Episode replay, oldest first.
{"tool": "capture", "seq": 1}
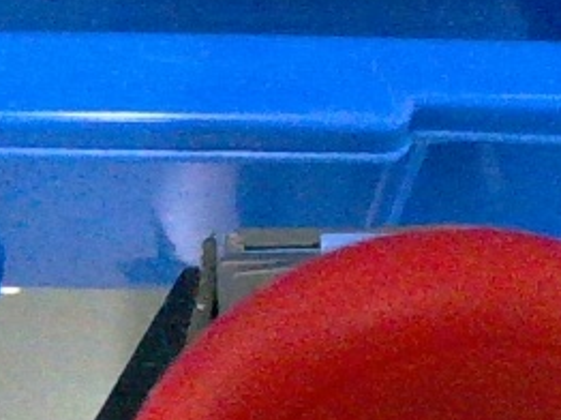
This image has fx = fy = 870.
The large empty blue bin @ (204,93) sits 18 centimetres from the camera.
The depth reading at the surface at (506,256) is 7 centimetres.
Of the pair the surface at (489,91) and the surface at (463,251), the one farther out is the surface at (489,91).
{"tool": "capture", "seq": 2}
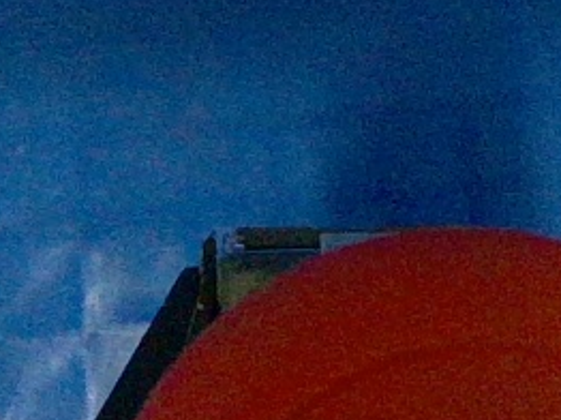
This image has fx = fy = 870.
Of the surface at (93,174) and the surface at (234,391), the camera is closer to the surface at (234,391).
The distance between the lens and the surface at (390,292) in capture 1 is 7 centimetres.
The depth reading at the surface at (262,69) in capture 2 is 27 centimetres.
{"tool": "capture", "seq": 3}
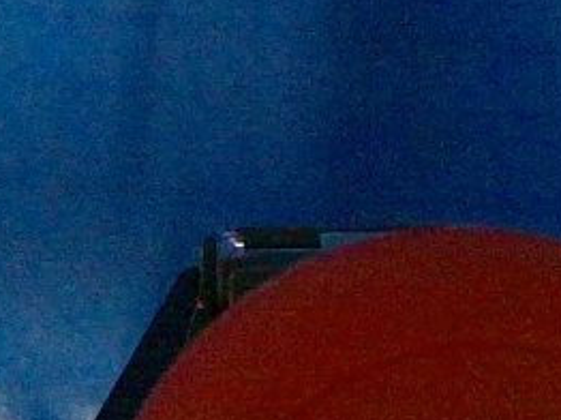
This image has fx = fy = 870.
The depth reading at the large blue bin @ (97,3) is 28 centimetres.
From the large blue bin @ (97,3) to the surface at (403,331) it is 24 centimetres.
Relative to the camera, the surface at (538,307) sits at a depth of 7 centimetres.
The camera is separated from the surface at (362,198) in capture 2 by 26 centimetres.
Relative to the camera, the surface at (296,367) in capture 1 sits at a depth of 7 centimetres.
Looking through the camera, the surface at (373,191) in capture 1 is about 23 centimetres away.
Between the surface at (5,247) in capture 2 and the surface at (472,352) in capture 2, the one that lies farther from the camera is the surface at (5,247) in capture 2.
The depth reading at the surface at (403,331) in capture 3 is 6 centimetres.
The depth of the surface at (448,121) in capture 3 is 29 centimetres.
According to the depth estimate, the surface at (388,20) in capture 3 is 30 centimetres from the camera.
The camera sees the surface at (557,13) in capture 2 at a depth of 27 centimetres.
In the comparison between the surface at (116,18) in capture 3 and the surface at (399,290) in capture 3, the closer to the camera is the surface at (399,290) in capture 3.
